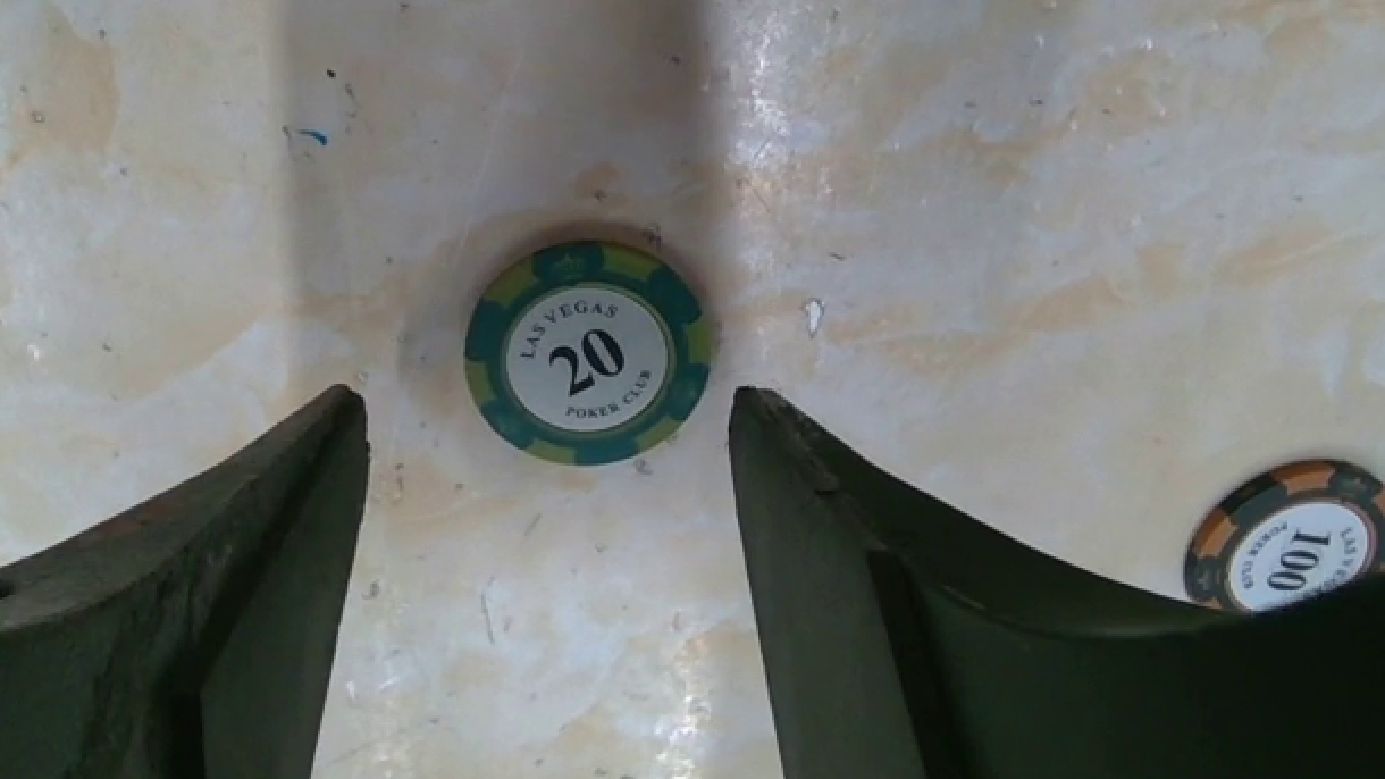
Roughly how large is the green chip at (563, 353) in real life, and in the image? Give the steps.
True size ≈ 4.0 cm
Edge pixels: (466, 353), (711, 353)
Size in pixels = 711 − 466 = 245 px
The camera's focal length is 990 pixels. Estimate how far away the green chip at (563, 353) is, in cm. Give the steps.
Depth = focal length × true size / size in pixels = 990 × 4.0 / 245 = 16.2 cm
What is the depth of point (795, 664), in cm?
10.8
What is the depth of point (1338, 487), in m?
0.18
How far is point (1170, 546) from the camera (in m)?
0.18
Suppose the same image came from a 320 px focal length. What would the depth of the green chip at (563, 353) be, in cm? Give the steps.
Depth = focal length × true size / size in pixels = 320 × 4.0 / 245 = 5.2 cm
